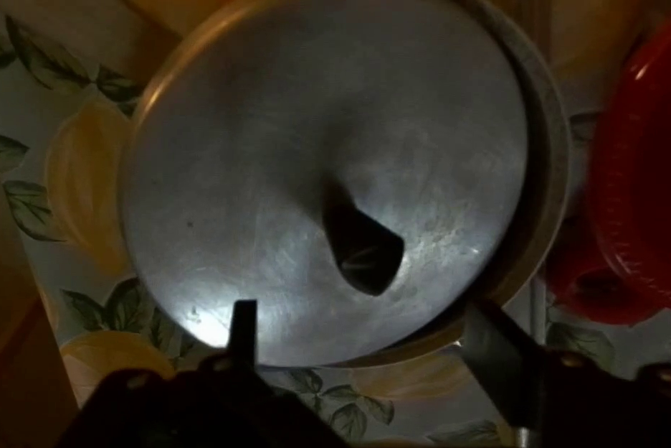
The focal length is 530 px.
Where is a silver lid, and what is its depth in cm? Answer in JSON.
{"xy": [267, 179], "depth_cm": 17.9}
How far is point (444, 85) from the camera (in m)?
0.174
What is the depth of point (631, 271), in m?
0.213
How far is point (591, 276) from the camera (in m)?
0.250
